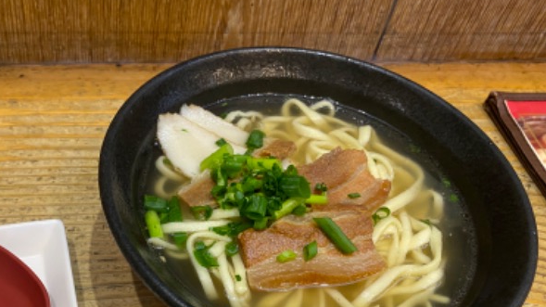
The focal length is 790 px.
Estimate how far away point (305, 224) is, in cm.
40.0
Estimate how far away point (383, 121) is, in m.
0.464
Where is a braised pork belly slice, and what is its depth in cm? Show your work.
Location: (316, 266)
Opposite edges: (244, 259), (374, 248)
Span in pixels = sqrt((374 - 244)^2 + (259 - 248)^2) = 130 px
Real span: about 6.5 cm
Distance from the camera = focal length * real span / span in pixels = 790 * 6.5 / 130 = 39.5 cm
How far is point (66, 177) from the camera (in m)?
0.461
